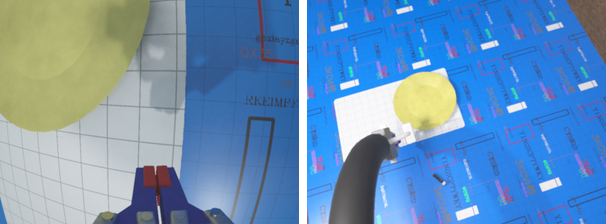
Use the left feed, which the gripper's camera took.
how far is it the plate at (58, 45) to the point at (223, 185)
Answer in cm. ~19.4cm
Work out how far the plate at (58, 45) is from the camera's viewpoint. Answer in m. ~0.179m
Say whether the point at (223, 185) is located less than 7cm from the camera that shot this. no
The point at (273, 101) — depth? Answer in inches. ~5.6in
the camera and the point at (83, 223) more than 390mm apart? no
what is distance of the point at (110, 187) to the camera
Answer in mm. ~186mm
